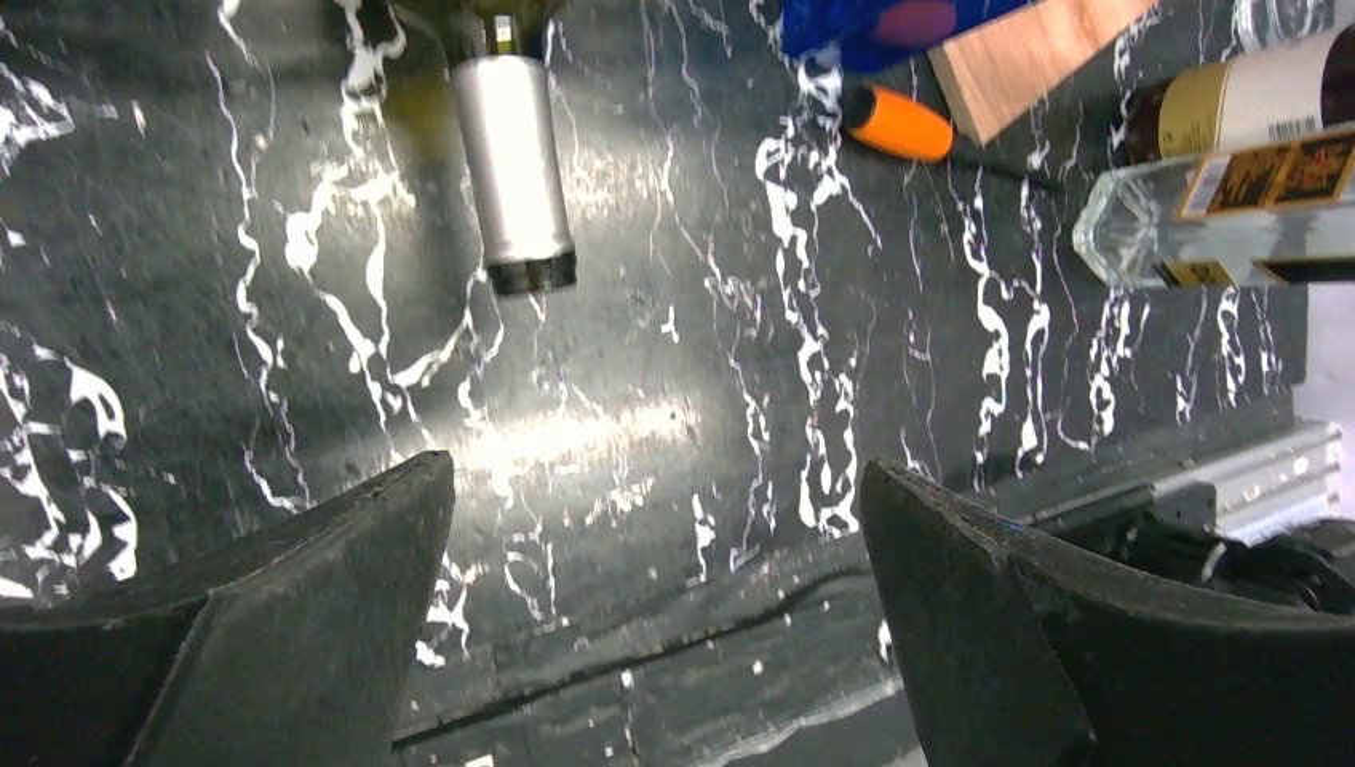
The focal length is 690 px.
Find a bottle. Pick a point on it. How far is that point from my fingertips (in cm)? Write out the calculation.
Where the fingertips would meet: at (654, 472), depth ≈ 14.9 cm
Bottle: at (1234, 219), depth ≈ 36.6 cm
Forward = object depth − fingertip depth = 36.6 − 14.9 = 21.7 cm
Right of the fingertips ≈ 30.8 cm
Down from the fingertips ≈ -10.9 cm
Straight-line distance = √(forward² + right² + down²) = √(21.7² + 30.8² + (-10.9)²) = 39.2 cm
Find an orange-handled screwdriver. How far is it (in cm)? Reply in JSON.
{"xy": [890, 123], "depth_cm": 34.5}
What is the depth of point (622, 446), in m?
0.329
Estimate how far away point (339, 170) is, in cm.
26.7
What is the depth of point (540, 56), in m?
0.212
